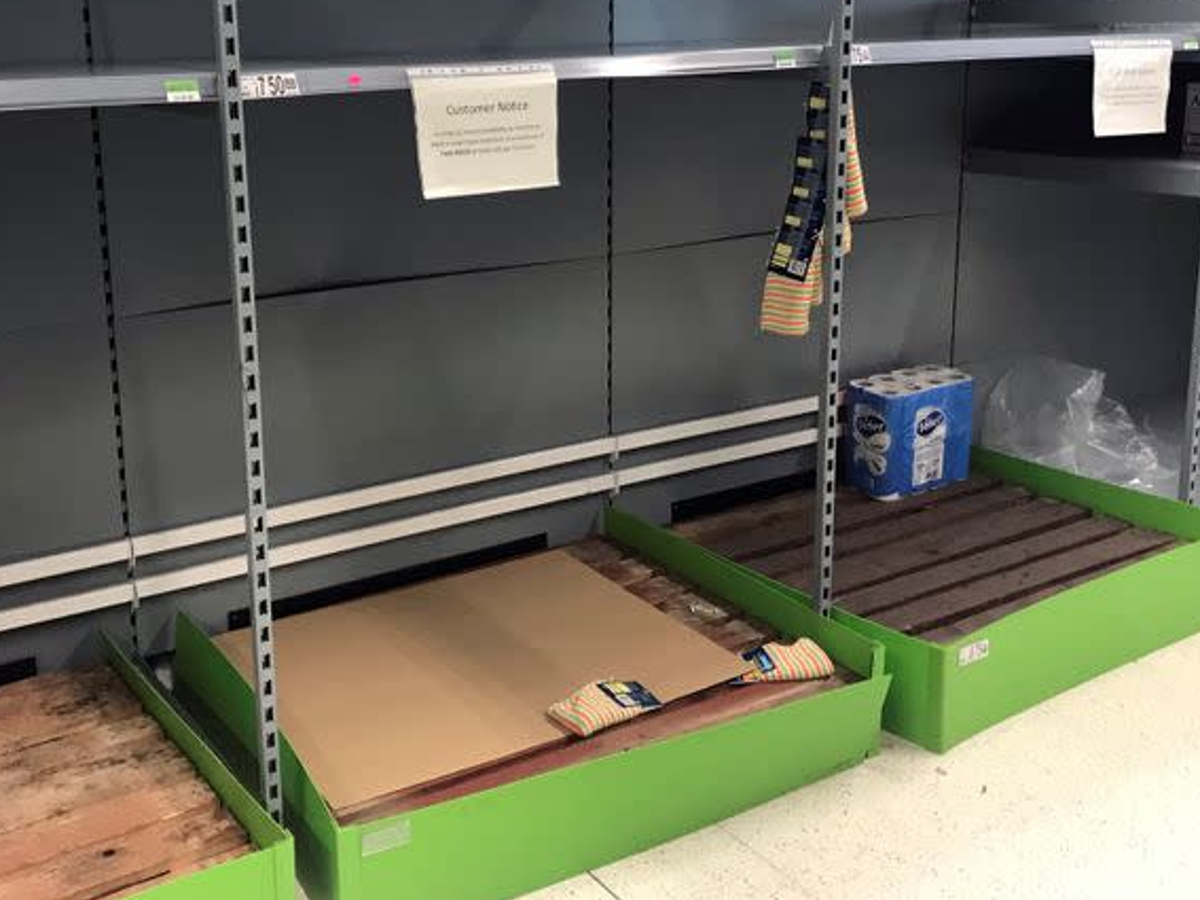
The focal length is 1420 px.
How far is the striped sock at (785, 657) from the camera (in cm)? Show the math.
Edge pixels: (736, 679), (835, 670)
True size ≈ 15.8 cm
Size in the image = √((835 − 736)² + (679 − 670)²) = 99 px
Depth = focal length × true size ÷ size in the image = 1420 × 15.8 ÷ 99 = 226.6 cm
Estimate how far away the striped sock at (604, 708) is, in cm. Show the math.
Edge pixels: (554, 723), (648, 688)
True size ≈ 15.0 cm
Size in the image = √((648 − 554)² + (723 − 688)²) = 100 px
Depth = focal length × true size ÷ size in the image = 1420 × 15.0 ÷ 100 = 213.0 cm
